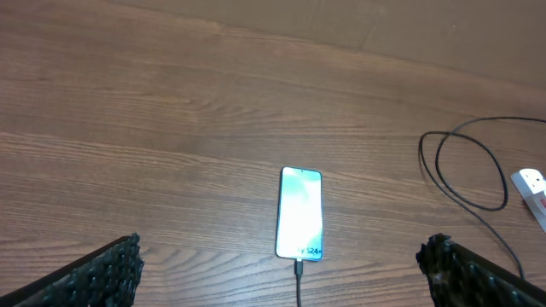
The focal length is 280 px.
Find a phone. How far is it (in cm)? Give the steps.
Location: (300, 195)
Opposite edges: (299, 169), (299, 258)
Apparent size = 258 - 169 = 89 px
Actual size ≈ 15.6 cm
Depth = focal length · actual size / apparent size = 280 · 15.6 / 89 = 49.1 cm
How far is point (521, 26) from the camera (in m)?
0.673
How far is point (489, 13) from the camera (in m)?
0.646
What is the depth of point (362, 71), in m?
0.696
